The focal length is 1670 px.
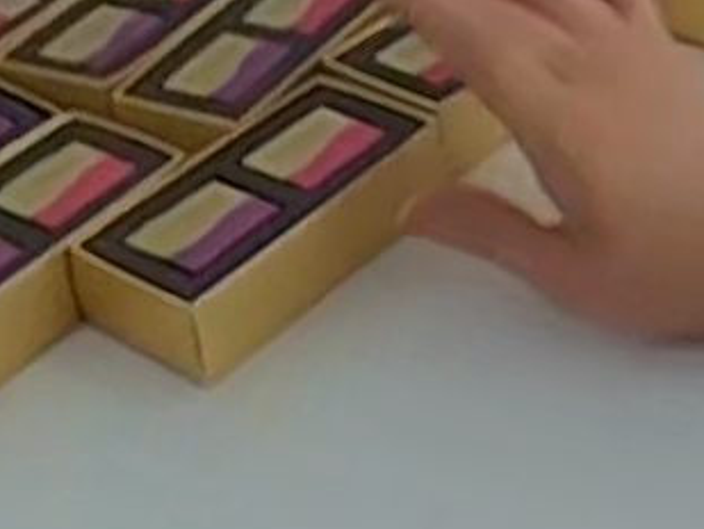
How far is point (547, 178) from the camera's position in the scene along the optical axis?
475mm

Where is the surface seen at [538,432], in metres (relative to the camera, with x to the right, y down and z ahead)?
(0.053, 0.048, 0.479)

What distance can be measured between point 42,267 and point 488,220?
5.44 inches

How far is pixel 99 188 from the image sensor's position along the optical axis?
0.538 m

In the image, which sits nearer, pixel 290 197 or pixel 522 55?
pixel 522 55

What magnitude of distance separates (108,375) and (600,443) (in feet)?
0.487

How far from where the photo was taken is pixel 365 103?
1.840 ft

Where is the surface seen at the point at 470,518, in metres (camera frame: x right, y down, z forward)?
(0.034, 0.071, 0.477)

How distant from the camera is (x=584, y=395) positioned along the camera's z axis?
18.94 inches

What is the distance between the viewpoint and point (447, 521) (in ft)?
1.565

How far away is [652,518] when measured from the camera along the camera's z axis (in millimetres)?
470

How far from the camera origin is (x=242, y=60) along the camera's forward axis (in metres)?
0.588

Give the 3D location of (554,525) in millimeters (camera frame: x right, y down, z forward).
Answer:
(57, 73, 474)

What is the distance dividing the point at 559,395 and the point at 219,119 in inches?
5.91

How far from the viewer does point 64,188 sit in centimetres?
54.4

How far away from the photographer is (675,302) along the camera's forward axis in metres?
0.480

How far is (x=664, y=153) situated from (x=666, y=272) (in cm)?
3.4

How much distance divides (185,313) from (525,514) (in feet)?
0.371

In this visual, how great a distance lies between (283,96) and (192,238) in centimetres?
6.2
